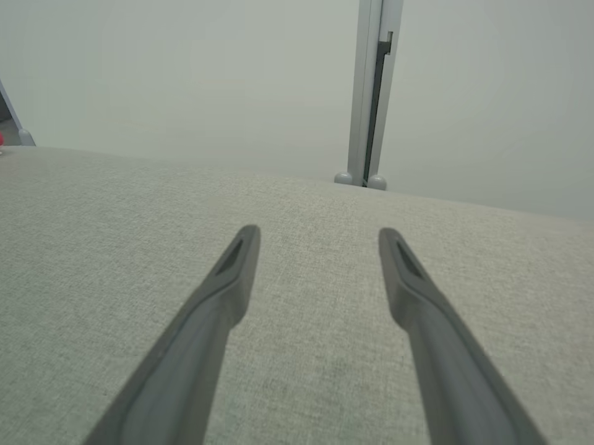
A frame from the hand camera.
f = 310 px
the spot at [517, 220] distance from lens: 26.7 centimeters
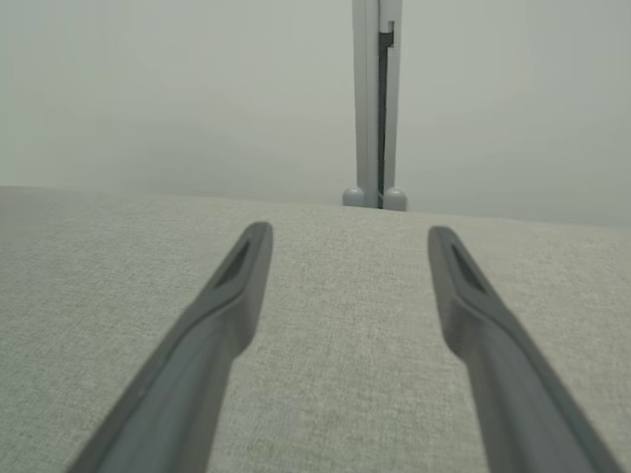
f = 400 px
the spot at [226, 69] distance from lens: 61.6 centimeters
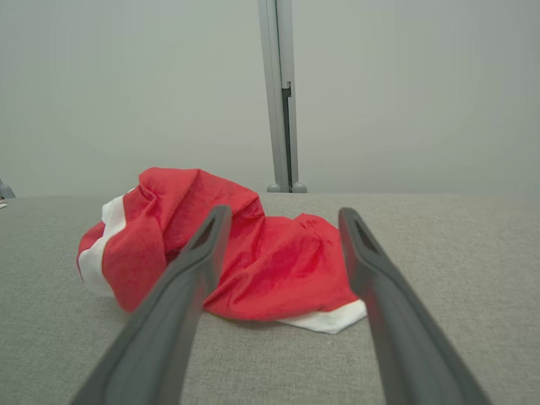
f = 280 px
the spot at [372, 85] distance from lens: 58.1 centimeters
